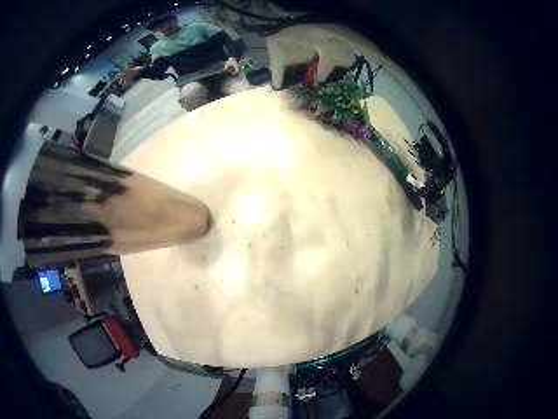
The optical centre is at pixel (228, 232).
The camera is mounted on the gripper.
A straight line from pixel (328, 231) to pixel (239, 266) would be 19 cm long.
A straight line from pixel (267, 267) to pixel (224, 322) would be 17 cm long.
A straight line from pixel (220, 149) to pixel (204, 123) would be 11 cm long.
The camera sees pixel (204, 123) at a depth of 28 cm.
